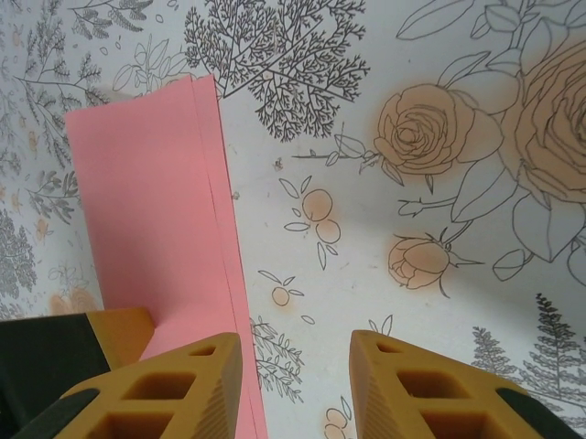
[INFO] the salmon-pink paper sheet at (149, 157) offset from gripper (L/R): left by 7.2 cm
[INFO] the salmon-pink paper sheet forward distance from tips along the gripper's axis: 10.4 cm
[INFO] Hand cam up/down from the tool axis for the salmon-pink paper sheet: up
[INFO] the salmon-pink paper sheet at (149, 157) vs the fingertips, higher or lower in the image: higher
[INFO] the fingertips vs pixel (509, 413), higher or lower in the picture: higher
